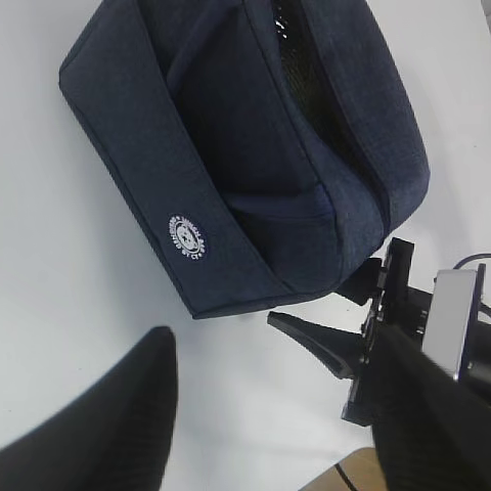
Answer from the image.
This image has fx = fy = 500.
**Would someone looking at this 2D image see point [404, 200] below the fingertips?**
no

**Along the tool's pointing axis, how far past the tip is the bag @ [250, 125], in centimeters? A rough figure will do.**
approx. 18 centimeters

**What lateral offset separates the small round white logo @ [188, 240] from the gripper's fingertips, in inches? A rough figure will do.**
2 inches left

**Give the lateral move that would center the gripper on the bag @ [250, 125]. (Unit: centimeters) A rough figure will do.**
1 centimeter left

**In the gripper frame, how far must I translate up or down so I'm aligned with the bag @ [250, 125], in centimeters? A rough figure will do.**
3 centimeters up

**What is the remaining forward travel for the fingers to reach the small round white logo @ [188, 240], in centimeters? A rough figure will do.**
approx. 22 centimeters

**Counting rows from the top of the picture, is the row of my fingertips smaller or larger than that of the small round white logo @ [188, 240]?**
larger

